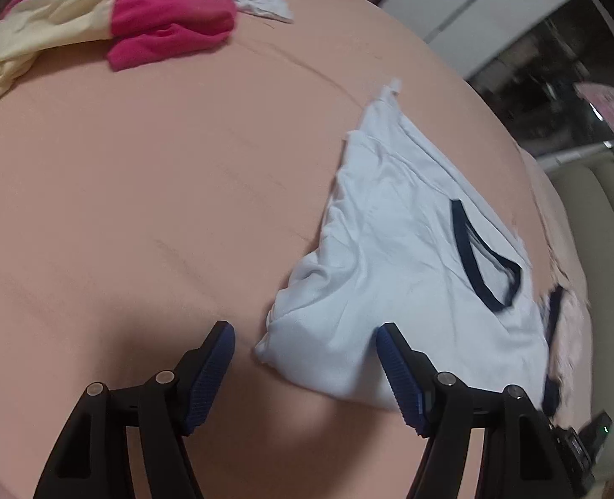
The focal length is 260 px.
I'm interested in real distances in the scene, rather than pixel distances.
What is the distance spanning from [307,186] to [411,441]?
0.637 feet

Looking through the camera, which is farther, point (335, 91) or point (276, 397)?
point (335, 91)

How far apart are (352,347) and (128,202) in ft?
0.46

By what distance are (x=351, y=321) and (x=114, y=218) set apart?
0.449 feet

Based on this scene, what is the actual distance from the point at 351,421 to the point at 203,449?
8.4 cm

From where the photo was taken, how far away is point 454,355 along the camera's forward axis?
15.7cm

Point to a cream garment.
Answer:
(34,36)

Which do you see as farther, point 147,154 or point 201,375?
point 147,154

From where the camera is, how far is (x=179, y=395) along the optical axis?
0.06 m

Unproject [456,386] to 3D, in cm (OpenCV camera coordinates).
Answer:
(5.0, 4.6, 6.7)

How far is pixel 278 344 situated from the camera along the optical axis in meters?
0.11

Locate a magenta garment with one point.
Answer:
(169, 15)

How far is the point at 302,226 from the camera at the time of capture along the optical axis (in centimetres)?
15.4

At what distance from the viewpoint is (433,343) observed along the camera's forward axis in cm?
15.3

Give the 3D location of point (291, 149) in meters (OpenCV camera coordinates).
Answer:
(-0.011, -0.070, 0.172)

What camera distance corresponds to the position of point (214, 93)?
16.0cm

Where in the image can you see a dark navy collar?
(483,256)

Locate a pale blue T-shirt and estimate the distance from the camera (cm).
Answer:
(397, 264), 15.9 cm

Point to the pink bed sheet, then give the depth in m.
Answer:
[140,201], 0.116 m

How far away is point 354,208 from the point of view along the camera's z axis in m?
0.16

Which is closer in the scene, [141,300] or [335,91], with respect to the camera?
[141,300]

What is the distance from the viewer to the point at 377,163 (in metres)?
0.19
